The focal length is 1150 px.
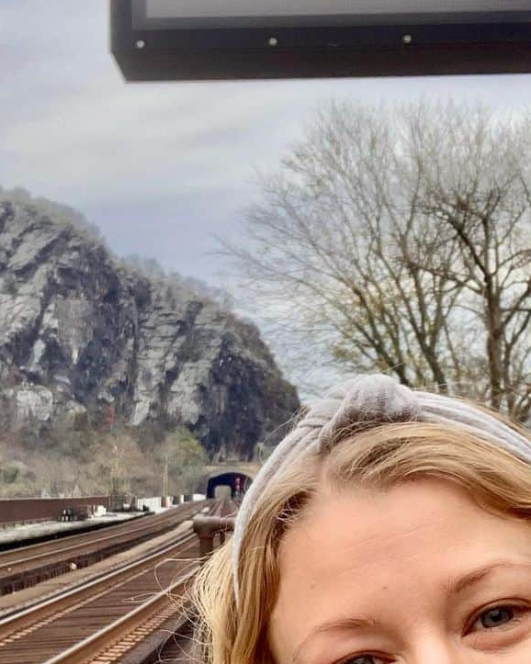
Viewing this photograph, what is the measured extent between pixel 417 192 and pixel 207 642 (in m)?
15.0

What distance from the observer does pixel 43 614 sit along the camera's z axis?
17371mm

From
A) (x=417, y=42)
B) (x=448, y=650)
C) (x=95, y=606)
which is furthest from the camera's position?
(x=95, y=606)

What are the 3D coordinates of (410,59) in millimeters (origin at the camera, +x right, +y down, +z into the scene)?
(525, -992, 4355)

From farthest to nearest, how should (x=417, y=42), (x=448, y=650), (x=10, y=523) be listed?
(x=10, y=523) > (x=417, y=42) > (x=448, y=650)

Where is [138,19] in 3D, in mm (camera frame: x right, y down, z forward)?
(-470, -1141, 4306)

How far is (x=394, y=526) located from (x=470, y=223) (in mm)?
15284

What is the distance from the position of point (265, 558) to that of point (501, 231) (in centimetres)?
1502

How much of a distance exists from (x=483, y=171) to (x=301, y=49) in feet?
40.9

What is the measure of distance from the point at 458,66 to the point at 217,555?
3138mm

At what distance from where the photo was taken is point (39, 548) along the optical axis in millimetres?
34929

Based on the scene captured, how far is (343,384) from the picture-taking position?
1640mm

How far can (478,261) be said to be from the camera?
53.6 feet

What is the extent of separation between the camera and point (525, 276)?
1588 centimetres

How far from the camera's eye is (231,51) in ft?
14.3

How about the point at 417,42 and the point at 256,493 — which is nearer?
the point at 256,493

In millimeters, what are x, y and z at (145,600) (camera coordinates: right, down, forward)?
(-2074, 4656, 19625)

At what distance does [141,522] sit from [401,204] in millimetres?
46001

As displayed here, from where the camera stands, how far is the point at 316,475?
1491 millimetres

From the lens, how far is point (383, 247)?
16.8 metres

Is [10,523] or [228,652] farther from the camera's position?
[10,523]

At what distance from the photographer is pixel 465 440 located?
1.46 m

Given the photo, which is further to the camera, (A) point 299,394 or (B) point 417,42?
(A) point 299,394
